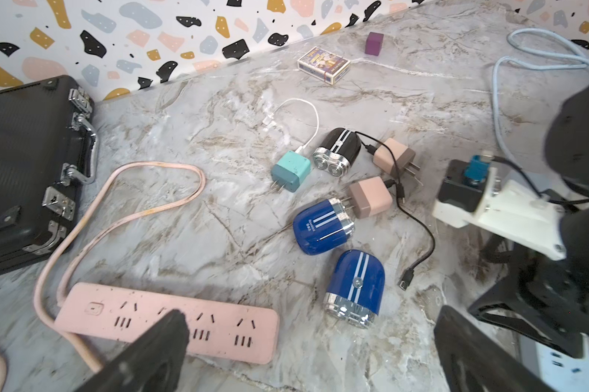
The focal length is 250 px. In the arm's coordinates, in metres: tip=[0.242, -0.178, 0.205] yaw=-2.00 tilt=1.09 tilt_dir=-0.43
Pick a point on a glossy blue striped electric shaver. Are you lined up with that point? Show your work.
Glossy blue striped electric shaver: at (355, 283)
Going straight down, the gripper lands at: (311, 350)
Error right in the image ≈ 0.047 m
Error up in the image ≈ 0.054 m
Image right, in the arm's axes = (cos(yaw), sin(yaw)) = (cos(-2.00), sin(-2.00)) = (-0.416, -0.909)
Image up, in the arm's axes = (-sin(yaw), cos(yaw)) = (0.909, -0.416)
Move = error right × image right + error up × image up = 0.047 × (-0.416, -0.909) + 0.054 × (0.909, -0.416) = (0.030, -0.065) m
Goal = tip + move = (0.242, -0.178) + (0.030, -0.065) = (0.272, -0.243) m
Length of the move = √(0.030² + (-0.065)²) = 0.072 m
Lined up (within 0.02 m)? 0.072 ≥ 0.02, so no
